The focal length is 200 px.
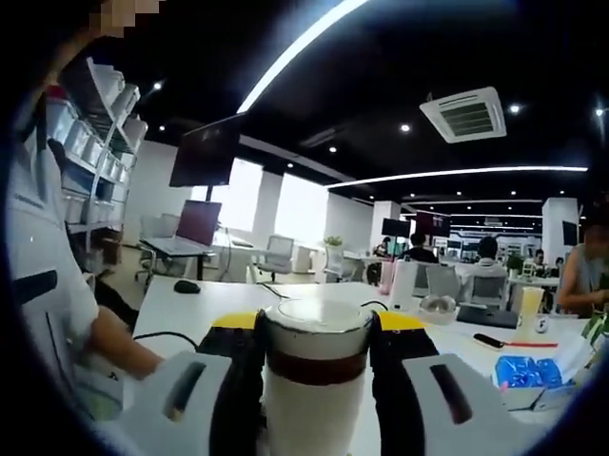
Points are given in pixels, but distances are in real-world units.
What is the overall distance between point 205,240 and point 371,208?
6.42 metres

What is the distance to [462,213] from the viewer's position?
5.04 meters

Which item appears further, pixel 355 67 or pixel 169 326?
pixel 355 67

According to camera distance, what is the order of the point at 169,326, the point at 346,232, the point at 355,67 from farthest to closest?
the point at 346,232 > the point at 355,67 > the point at 169,326

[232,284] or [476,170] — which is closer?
[232,284]

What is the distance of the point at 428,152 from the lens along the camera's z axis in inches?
130.12

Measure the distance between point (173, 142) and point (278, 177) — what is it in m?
2.99

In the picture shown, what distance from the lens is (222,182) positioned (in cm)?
78.6

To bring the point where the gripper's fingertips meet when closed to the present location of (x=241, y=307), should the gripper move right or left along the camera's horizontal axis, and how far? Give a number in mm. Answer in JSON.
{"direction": "left", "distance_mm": 247}

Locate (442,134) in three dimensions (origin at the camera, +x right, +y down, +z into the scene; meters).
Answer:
(1.712, -1.180, 2.105)

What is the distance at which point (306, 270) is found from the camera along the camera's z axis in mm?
4844

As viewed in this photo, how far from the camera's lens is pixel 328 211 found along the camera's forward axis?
20.214 ft

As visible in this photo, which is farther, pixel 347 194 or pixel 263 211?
pixel 347 194

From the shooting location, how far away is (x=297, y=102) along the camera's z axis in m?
2.80

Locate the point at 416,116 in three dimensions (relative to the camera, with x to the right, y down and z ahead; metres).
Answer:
(1.530, -1.606, 2.454)

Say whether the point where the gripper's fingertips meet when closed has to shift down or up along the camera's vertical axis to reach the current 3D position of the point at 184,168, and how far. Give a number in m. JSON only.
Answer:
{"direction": "up", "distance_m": 0.364}

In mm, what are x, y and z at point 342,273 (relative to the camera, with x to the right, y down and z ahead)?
(496, 940, 3601)

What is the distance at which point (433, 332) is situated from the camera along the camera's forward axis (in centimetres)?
49.4

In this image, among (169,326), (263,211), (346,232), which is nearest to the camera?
(169,326)

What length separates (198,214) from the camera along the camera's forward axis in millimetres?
942

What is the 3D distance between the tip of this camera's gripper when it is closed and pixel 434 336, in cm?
57.4

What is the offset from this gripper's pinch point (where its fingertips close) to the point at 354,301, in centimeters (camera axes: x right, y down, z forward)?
(16.4, 30.0, 70.9)

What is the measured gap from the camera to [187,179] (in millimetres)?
911

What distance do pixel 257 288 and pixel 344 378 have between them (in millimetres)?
809

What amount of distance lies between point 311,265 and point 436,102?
430.5cm

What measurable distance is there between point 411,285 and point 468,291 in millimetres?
1401

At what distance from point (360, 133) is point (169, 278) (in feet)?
11.89
